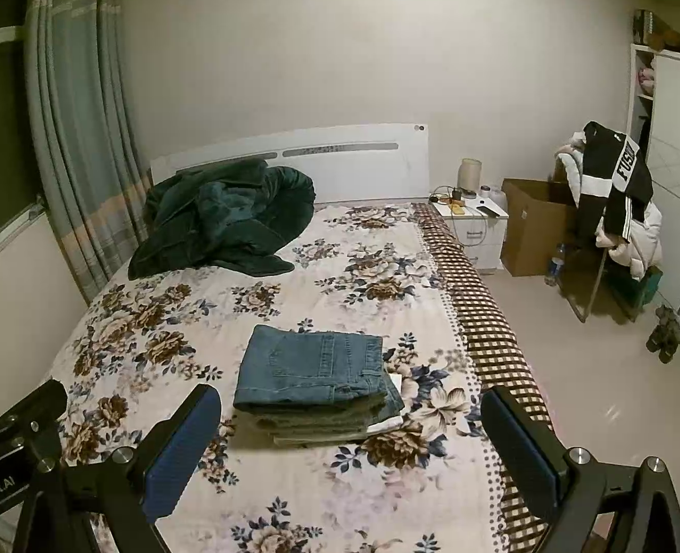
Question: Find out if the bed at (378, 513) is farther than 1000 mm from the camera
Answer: no

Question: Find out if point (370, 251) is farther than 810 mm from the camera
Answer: yes

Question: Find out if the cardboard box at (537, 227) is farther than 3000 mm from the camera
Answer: no

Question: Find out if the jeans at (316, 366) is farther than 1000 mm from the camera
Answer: no

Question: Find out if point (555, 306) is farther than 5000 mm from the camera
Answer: no

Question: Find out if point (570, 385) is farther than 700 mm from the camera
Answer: yes

